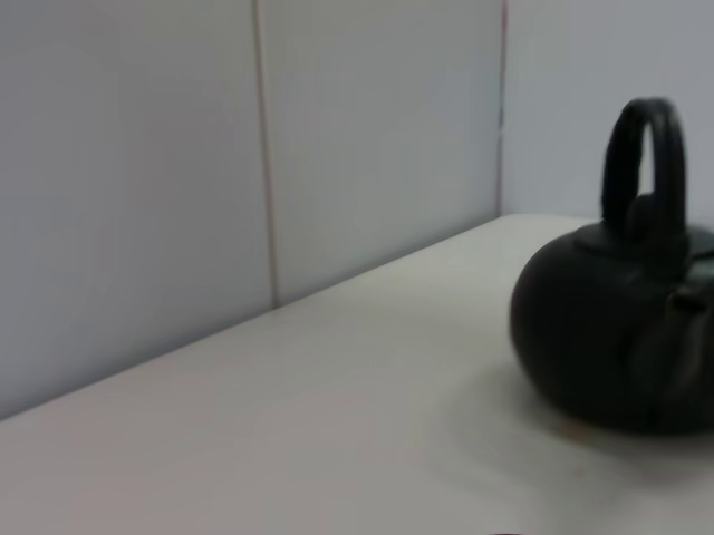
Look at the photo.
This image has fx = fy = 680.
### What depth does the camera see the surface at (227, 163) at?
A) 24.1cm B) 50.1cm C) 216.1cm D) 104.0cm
B

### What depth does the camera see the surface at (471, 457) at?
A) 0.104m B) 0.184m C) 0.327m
C

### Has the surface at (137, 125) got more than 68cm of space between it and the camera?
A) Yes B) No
B

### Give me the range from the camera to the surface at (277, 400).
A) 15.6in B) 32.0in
A

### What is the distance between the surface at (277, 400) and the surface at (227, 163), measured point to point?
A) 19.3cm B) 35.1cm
A

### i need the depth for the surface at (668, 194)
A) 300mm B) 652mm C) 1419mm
A

